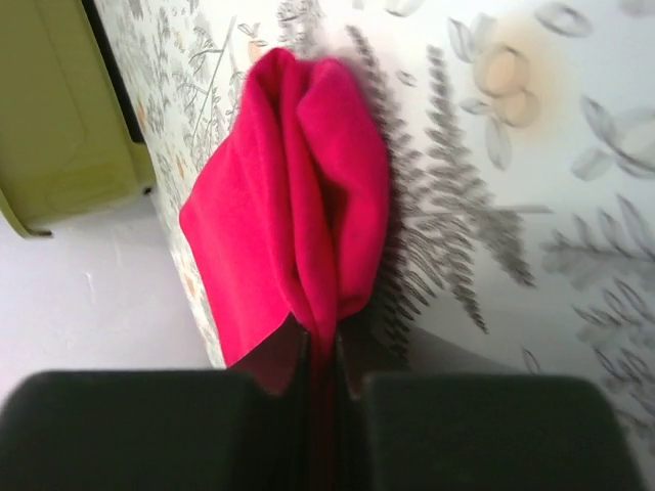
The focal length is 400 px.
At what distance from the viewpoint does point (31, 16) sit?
0.444 m

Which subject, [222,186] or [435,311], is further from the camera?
[222,186]

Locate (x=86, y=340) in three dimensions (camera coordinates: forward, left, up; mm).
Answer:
(703, 426, -159)

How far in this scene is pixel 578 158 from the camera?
6.1cm

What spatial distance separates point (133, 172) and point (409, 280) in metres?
0.494

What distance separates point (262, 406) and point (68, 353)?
80.2 cm

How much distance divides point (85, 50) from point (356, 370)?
55.5cm

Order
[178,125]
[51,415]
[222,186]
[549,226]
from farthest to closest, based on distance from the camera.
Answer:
[178,125] > [222,186] > [549,226] > [51,415]

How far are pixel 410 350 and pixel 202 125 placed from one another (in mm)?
191

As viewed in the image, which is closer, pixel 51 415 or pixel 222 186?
pixel 51 415

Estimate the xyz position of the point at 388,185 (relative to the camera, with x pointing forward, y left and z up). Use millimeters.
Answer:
(102, -15, 16)

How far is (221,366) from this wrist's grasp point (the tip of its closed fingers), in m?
0.551

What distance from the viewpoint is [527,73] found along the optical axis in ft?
0.208

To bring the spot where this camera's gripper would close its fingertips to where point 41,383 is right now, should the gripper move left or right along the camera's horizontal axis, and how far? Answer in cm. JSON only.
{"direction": "left", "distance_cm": 2.3}

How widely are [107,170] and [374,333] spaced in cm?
46.8

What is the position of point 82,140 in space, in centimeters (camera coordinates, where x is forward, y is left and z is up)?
(46.8, 28.9, 12.9)

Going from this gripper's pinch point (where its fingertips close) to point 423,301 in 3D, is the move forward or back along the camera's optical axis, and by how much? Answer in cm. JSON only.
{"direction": "back", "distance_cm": 4.1}

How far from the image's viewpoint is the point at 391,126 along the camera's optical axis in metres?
0.096

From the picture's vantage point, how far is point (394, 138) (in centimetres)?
9.6

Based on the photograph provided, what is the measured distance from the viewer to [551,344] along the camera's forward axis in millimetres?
77

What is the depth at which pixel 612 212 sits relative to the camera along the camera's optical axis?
2.34 inches

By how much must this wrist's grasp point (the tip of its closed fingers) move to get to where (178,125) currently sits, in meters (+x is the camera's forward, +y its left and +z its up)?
(0.151, 0.111, 0.113)

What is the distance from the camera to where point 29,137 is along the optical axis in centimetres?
44.2

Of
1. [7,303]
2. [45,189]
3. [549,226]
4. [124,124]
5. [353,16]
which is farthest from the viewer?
[7,303]

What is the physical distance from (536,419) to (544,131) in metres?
0.050

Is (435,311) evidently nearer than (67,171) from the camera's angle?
Yes

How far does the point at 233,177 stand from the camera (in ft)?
0.502
